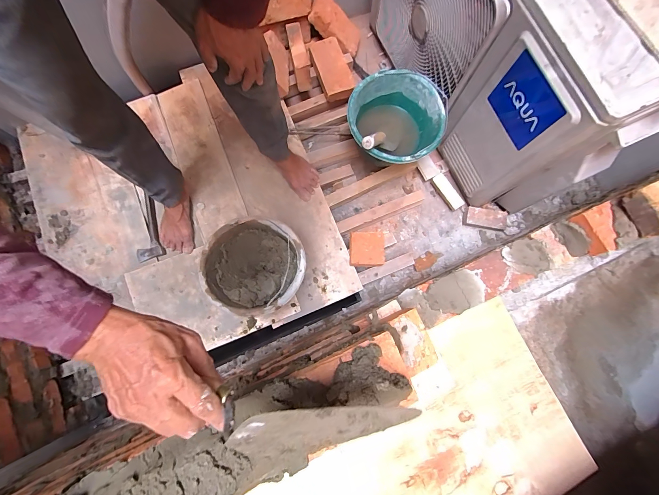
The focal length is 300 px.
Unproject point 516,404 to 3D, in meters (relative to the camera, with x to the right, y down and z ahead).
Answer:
(0.483, 0.405, 0.776)

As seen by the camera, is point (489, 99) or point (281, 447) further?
point (489, 99)

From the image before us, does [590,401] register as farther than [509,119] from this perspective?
Yes

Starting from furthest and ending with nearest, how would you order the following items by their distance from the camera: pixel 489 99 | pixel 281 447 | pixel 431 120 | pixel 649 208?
1. pixel 431 120
2. pixel 489 99
3. pixel 649 208
4. pixel 281 447

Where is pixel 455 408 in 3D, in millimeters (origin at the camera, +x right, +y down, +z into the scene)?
(319, 406, 759)

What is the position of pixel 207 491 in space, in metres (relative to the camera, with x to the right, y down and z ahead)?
(-0.138, 0.276, 0.340)

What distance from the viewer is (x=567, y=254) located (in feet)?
2.40

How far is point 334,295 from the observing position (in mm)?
906

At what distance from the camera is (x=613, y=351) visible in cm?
85.6

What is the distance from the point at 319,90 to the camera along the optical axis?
1080 mm

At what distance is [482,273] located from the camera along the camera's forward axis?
2.355ft

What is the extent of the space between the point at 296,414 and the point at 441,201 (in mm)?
929

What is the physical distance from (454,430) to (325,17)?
4.144 feet

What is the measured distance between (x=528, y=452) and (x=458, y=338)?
0.32 metres

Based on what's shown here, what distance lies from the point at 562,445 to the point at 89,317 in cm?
104.1

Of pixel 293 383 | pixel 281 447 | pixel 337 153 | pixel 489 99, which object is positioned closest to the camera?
pixel 281 447

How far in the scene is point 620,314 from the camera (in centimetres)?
86.2

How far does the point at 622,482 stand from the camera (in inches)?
29.56

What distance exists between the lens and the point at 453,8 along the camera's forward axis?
2.266 feet

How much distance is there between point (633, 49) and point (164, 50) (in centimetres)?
116.3

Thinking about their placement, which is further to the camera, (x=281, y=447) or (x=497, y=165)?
(x=497, y=165)

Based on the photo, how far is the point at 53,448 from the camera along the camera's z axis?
0.70 meters

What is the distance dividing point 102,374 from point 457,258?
96.4 cm
